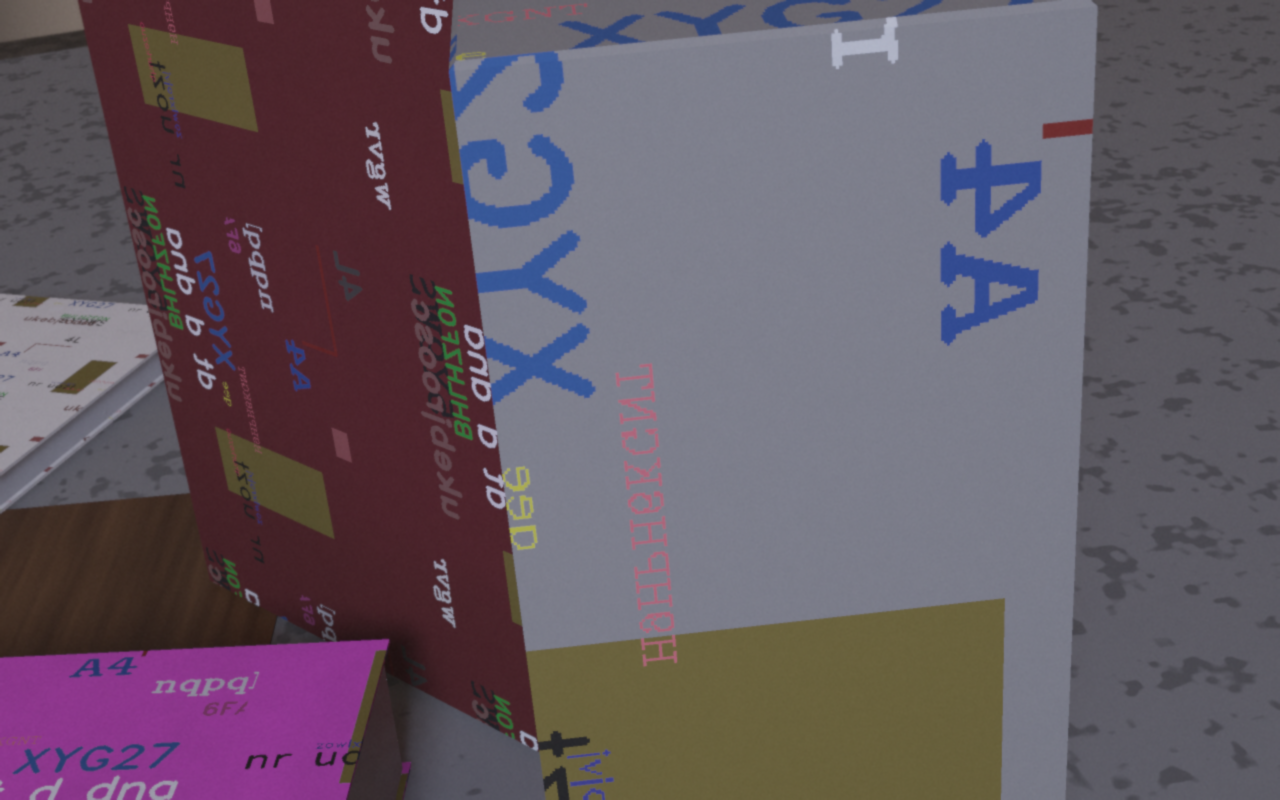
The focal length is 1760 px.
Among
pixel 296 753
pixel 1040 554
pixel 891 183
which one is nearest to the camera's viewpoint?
pixel 891 183

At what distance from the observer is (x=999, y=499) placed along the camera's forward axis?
211mm

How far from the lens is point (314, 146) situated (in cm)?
35.5

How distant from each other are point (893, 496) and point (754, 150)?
0.047 meters

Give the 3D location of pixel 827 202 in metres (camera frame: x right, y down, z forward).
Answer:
(0.020, -0.022, 0.192)

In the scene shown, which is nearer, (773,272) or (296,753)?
(773,272)

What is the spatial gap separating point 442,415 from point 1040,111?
0.641 feet

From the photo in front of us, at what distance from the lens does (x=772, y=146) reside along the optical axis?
7.42 inches

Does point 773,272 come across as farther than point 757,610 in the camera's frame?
No

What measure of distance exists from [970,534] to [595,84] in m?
0.073

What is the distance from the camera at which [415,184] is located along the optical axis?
1.108 ft

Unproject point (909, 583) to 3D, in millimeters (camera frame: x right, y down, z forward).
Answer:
(33, 22, 216)

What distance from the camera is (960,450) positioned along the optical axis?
0.207 metres

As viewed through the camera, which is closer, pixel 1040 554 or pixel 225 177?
pixel 1040 554

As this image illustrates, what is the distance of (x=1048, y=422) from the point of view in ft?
0.678

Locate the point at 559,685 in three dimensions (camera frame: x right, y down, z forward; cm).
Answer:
(-1.0, 3.5, 21.8)

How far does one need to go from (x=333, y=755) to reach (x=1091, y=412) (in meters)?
0.262

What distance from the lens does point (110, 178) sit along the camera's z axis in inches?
30.06

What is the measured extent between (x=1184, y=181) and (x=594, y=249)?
20.41 inches

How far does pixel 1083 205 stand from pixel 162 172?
25.8 cm

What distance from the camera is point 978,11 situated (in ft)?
0.604

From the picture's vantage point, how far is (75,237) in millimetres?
703

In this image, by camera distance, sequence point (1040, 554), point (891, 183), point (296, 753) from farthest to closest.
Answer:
point (296, 753), point (1040, 554), point (891, 183)
